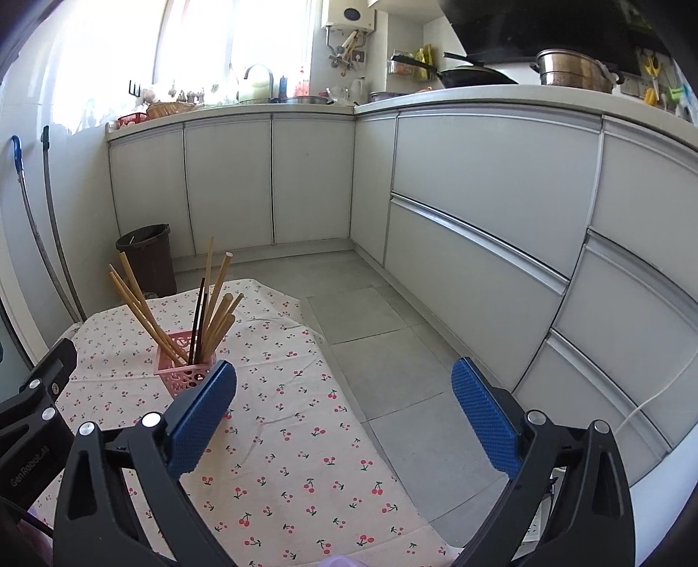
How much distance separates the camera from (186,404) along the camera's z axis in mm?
72

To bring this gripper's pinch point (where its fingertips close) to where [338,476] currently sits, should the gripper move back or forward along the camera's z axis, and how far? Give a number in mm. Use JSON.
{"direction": "forward", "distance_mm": 124}

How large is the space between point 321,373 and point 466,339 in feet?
1.616

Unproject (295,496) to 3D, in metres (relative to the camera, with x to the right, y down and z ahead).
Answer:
(-0.053, 0.229, 0.226)

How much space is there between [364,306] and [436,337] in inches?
11.80

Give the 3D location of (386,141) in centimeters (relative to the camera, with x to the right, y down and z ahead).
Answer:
(16.2, -56.6, 92.0)

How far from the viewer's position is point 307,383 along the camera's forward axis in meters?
0.378

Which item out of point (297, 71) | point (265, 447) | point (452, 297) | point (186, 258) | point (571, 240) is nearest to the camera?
point (265, 447)

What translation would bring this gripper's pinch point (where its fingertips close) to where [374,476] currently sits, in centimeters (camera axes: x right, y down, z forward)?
(3.4, 17.9, 12.3)

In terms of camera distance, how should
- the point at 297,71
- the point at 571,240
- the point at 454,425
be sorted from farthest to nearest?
the point at 297,71 → the point at 454,425 → the point at 571,240

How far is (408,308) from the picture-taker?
103.2 cm

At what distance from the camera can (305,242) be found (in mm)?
1367

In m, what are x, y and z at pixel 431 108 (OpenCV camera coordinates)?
(0.261, -0.540, 0.645)

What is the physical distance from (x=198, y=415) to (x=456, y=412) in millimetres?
693

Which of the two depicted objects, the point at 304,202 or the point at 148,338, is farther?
the point at 304,202

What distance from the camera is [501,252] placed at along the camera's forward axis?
545mm

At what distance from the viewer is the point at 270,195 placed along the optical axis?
116.9cm

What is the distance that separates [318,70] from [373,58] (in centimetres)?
37.3

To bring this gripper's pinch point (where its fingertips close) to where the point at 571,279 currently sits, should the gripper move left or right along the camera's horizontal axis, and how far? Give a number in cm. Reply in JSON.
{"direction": "right", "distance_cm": 43.4}

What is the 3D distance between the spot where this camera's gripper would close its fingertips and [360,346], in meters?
0.721

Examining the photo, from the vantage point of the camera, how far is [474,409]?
0.082 meters

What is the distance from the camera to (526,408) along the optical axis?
1.625 feet

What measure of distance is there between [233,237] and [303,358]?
3.216ft

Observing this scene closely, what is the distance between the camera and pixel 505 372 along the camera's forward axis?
0.567 meters

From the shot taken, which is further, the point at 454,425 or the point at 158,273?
the point at 158,273

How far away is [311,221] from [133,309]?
3.686ft

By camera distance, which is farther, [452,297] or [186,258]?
[186,258]
